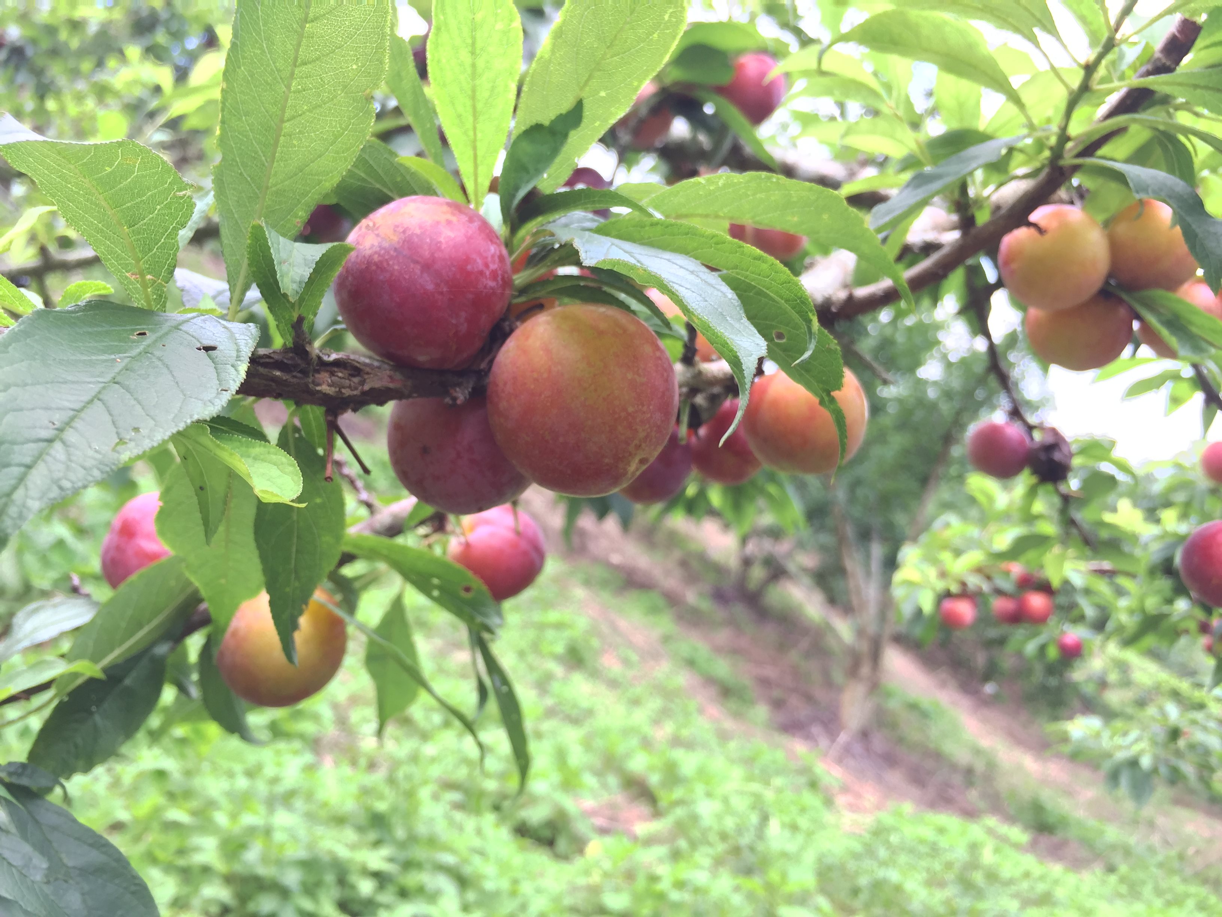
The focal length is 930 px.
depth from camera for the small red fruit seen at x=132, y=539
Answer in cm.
36.0 centimeters, roughly.

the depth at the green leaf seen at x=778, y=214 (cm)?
23.6 centimeters from the camera.

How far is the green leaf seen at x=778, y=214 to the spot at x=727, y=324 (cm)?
Approximately 7.0 centimeters.

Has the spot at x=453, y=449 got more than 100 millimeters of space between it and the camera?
Yes.

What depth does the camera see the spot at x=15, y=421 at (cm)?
Around 13.8 centimeters.

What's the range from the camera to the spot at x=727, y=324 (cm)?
17.9 centimeters, roughly.

